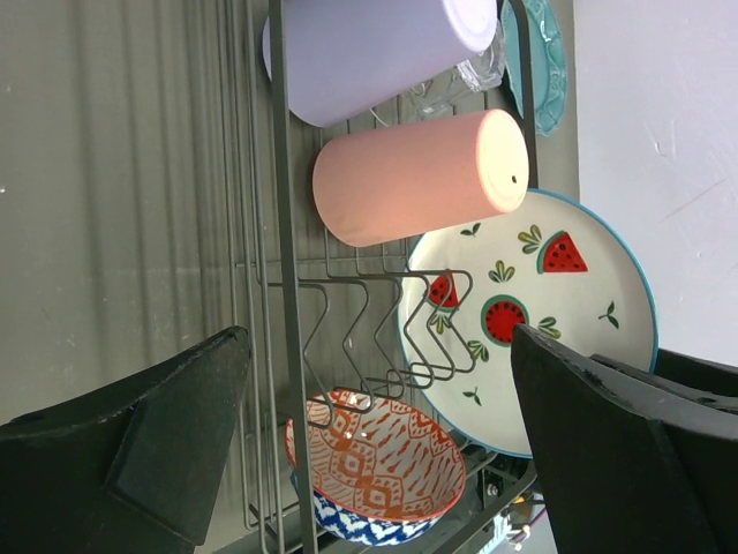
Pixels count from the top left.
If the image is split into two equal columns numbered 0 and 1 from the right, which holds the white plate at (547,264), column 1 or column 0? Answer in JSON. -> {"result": "column 0"}
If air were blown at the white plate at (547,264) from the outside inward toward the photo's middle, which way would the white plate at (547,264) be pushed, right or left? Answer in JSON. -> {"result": "left"}
